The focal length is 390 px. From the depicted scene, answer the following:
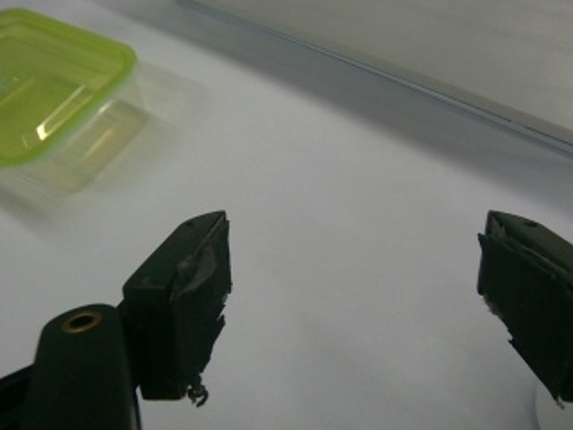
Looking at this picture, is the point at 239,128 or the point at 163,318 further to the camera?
the point at 239,128

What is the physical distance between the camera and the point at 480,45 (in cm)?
25.4

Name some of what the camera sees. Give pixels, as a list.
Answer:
- box (27, 85)

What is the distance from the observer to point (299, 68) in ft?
0.973

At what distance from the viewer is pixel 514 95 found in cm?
22.7

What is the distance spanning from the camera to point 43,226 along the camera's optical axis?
0.261 meters

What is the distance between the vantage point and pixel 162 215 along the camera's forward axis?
24.7 cm

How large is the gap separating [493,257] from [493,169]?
154 mm

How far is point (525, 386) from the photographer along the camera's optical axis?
0.158m

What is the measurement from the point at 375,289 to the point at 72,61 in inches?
9.79

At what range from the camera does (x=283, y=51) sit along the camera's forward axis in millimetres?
312

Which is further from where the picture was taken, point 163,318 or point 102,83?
point 102,83

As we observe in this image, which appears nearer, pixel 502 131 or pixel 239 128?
pixel 502 131

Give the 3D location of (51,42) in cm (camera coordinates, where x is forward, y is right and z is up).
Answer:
(28.4, -16.2, 12.0)

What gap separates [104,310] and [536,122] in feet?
0.794

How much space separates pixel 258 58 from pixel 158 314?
284 millimetres

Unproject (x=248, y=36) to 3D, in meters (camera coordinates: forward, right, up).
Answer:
(0.331, -0.032, 0.150)

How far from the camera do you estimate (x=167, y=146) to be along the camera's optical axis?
280 mm
